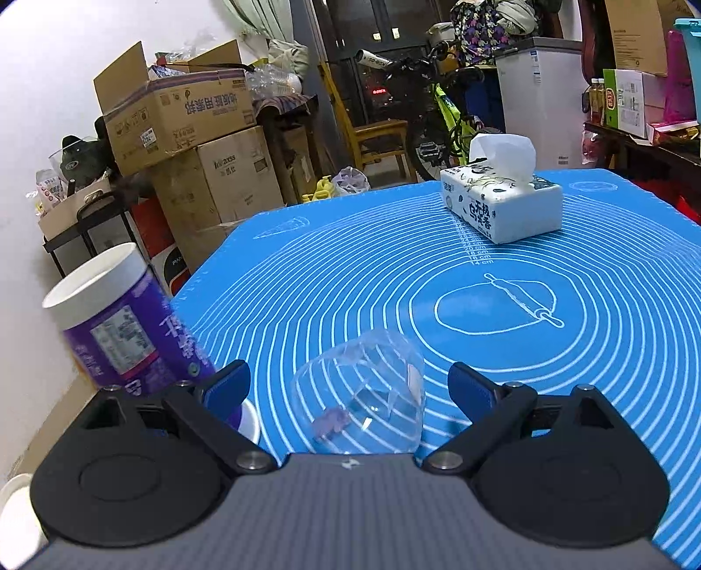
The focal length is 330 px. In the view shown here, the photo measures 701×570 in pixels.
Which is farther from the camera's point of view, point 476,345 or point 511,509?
point 476,345

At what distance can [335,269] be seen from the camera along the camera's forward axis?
0.326m

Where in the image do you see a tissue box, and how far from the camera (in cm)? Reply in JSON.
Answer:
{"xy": [500, 206], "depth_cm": 27.1}

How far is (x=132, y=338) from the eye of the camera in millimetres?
110

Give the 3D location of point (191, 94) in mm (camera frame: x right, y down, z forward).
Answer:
(-461, -555, 744)

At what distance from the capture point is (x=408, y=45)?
2325mm

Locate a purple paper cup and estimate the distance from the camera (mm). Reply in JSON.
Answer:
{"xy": [127, 337], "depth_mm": 108}

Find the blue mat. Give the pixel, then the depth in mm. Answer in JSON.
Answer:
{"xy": [438, 272], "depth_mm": 280}

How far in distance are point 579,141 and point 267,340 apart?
147.9 cm

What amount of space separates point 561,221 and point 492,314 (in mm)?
166

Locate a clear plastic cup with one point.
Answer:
(364, 394)

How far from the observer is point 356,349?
8.68 inches

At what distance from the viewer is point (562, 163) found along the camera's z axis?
1.157m

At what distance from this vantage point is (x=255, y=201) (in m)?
1.070

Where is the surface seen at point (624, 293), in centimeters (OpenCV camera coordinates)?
(21.6, 0.6, 19.1)

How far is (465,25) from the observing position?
1428 mm

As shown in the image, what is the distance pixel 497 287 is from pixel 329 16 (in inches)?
119.22

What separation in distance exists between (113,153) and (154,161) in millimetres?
199

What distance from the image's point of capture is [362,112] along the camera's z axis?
2.715 metres

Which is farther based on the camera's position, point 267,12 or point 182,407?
point 267,12

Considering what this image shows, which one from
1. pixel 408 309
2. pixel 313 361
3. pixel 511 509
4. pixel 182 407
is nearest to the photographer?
pixel 511 509
